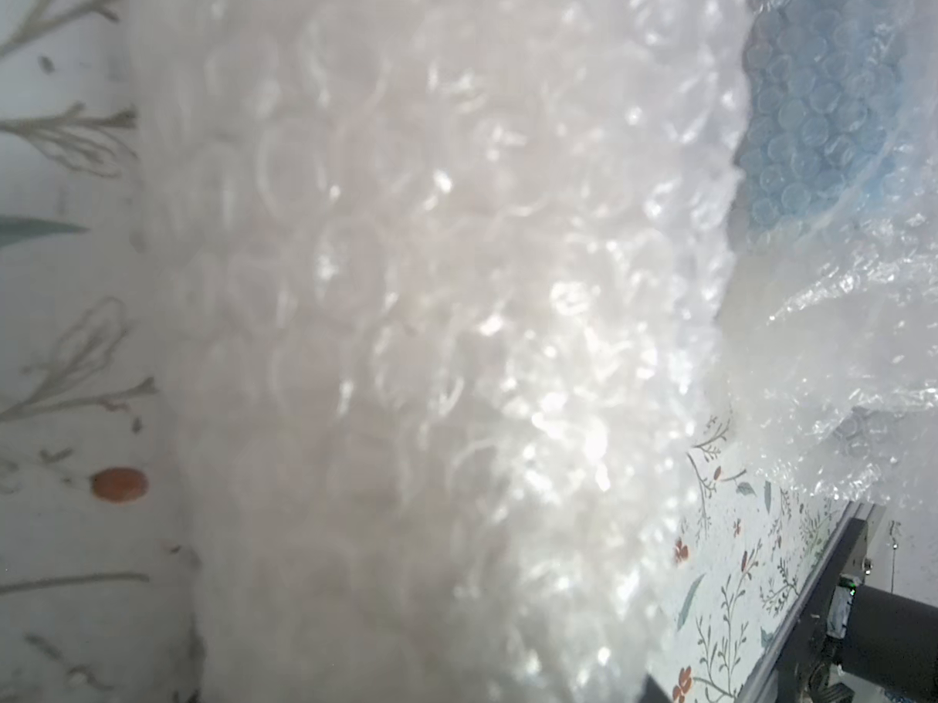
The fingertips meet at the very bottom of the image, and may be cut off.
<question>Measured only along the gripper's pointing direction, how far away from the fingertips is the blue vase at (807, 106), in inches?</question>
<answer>Roughly 5.9 in.</answer>
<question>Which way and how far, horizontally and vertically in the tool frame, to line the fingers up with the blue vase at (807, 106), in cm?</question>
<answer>13.4 cm right / 8.6 cm up.</answer>
